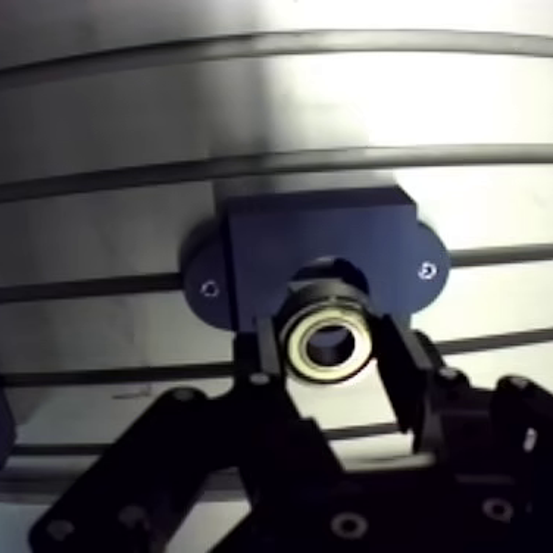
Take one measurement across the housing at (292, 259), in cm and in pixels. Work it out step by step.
Physical size ≈ 11.5 cm
Endpoints: (182, 272), (442, 243)
Size in the image = sqrt((442 - 182)^2 + (272 - 243)^2) = 262 px
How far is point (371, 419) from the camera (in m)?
0.291
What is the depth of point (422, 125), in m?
0.221
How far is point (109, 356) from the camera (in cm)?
27.1
